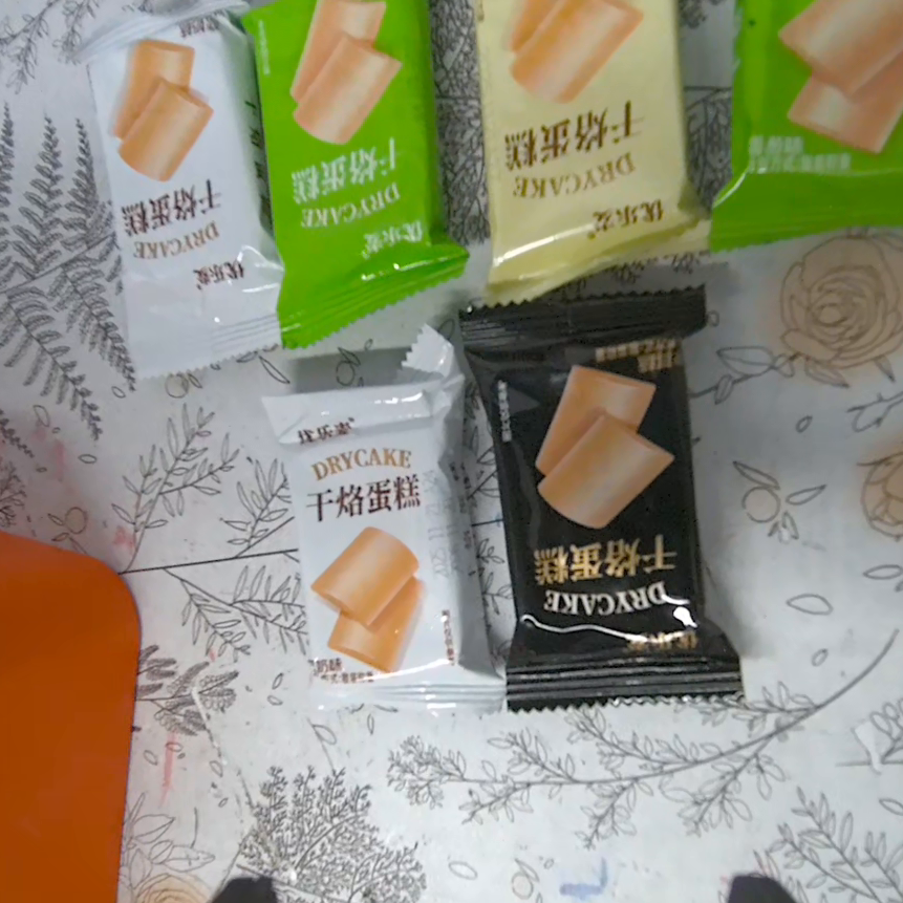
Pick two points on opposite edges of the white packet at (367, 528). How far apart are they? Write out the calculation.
Physical span ≈ 4.3 cm
Edges: (300, 537), (468, 517)
Span in pixels = √((468 − 300)² + (537 − 517)²) = 169 px
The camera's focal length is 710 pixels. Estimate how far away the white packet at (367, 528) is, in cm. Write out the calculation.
Distance = focal length × physical span / span in pixels = 710 × 4.3 / 169 = 18.1 cm
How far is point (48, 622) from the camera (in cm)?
18.9
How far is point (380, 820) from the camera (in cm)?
19.4
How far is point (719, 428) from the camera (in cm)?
16.1
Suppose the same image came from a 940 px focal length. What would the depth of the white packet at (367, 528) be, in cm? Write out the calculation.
Distance = focal length × physical span / span in pixels = 940 × 4.3 / 169 = 23.9 cm
